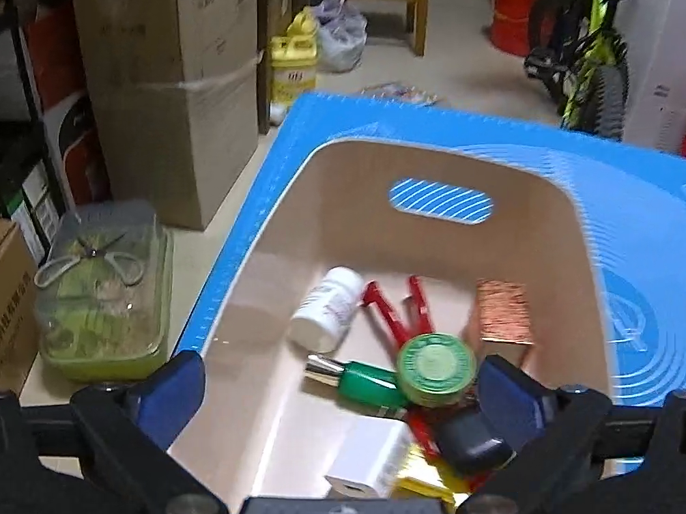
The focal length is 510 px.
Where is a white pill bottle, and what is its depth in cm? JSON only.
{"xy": [328, 309], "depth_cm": 35.4}
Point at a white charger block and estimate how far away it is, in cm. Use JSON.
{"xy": [368, 459], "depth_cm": 26.1}
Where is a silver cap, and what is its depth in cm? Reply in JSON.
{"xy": [324, 369], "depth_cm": 33.5}
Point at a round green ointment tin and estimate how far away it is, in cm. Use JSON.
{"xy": [436, 367], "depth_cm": 30.9}
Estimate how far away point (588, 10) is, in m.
1.27
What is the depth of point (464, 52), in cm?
204.4
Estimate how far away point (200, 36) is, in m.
0.88
